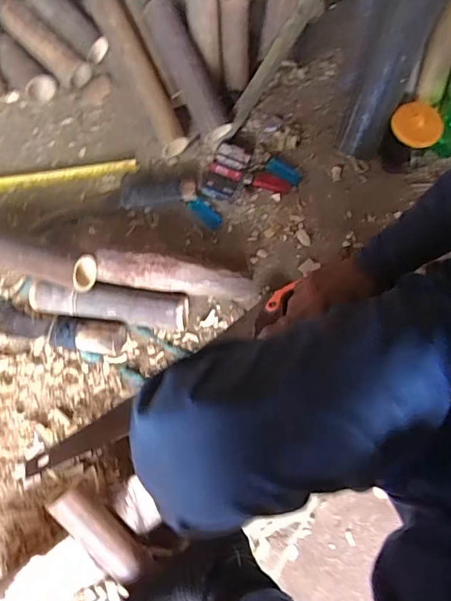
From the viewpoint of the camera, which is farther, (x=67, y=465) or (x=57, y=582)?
(x=67, y=465)

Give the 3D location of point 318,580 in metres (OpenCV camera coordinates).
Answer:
(0.129, 0.392, 0.596)

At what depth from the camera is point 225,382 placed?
0.30m

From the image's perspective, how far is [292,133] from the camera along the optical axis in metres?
0.84

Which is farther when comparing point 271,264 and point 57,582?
point 271,264

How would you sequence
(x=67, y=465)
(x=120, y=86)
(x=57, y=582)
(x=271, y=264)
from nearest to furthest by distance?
(x=57, y=582), (x=67, y=465), (x=271, y=264), (x=120, y=86)

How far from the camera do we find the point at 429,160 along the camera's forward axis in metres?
0.81

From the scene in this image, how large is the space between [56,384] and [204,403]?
1.598 feet

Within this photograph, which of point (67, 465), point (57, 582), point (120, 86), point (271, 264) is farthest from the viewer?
point (120, 86)

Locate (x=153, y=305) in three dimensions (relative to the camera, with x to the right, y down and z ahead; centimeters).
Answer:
(-11.0, 0.8, 69.0)

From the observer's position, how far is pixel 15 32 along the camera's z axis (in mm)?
848

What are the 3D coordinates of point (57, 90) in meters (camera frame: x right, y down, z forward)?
(-0.303, -0.376, 0.860)

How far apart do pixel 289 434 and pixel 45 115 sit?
79.2 centimetres

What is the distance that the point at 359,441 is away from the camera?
0.32 m

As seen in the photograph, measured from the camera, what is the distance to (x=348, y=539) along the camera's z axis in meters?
0.62

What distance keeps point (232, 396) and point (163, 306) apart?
1.361ft

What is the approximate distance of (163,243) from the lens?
0.78m

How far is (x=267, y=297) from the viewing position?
0.74 metres

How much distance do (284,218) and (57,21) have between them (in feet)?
1.74

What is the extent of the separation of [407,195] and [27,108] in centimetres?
69.1

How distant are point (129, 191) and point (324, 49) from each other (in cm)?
46.3

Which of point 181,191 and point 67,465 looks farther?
point 181,191

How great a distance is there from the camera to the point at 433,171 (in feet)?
2.61
